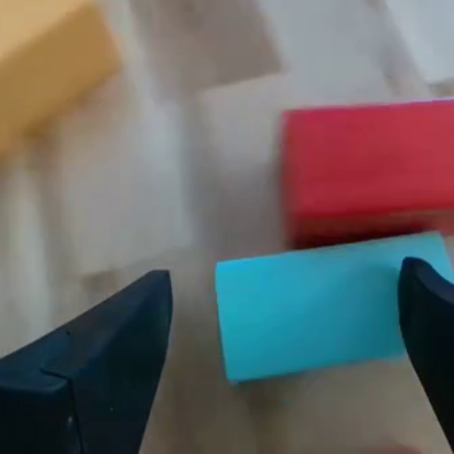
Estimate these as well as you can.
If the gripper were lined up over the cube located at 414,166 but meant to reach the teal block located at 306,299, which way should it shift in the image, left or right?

left

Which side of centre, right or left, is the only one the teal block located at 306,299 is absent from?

left

